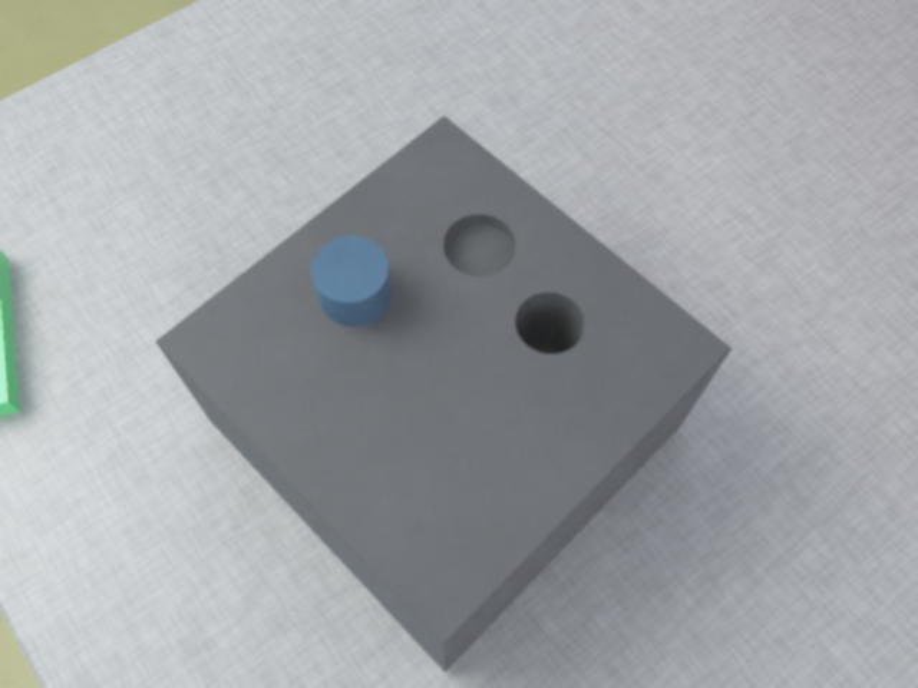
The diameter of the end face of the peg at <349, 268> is 2.4 centimetres.
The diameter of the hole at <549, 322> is 2.2 centimetres.
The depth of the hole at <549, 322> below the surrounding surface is 3.9 centimetres.
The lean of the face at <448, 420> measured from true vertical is 90°.
